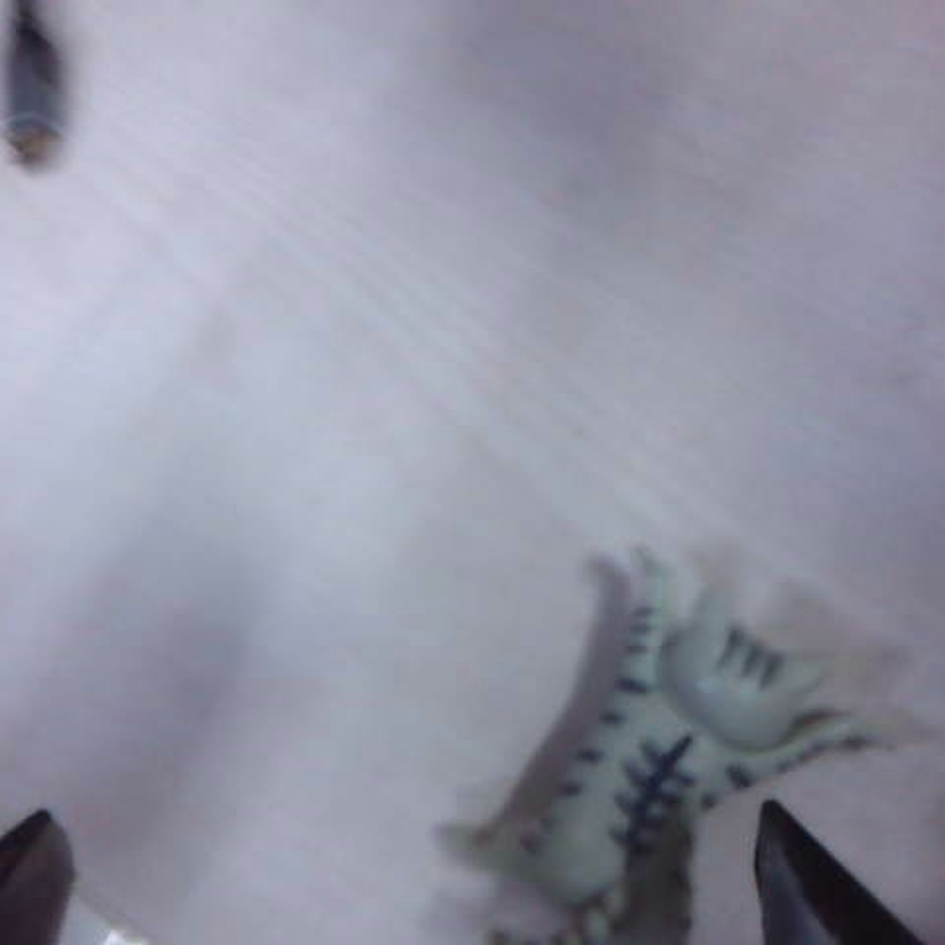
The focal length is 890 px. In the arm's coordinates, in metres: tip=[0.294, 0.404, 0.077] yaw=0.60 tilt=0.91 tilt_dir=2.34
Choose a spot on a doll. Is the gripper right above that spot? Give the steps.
Doll: at (666, 758)
Going straight down, the gripper lands at: (497, 812)
Gap right in the picture: about 0.026 m
Gap up in the picture: about 0.008 m
Picture right, in the arm's axes = (cos(yaw), sin(yaw)) = (cos(0.60), sin(0.60)) = (0.825, 0.565)
Picture up, in the arm's axes = (-sin(yaw), cos(yaw)) = (-0.565, 0.825)
Move = gap right * picture right + gap up * picture up = 0.026 * (0.825, 0.565) + 0.008 * (-0.565, 0.825) = (0.017, 0.021) m
Goal = tip + move = (0.294, 0.404) + (0.017, 0.021) = (0.311, 0.425) m
Length of the move = sqrt(0.017^2 + 0.021^2) = 0.027 m
Lined up (within 0.02 m)? 0.027 >= 0.02, so no
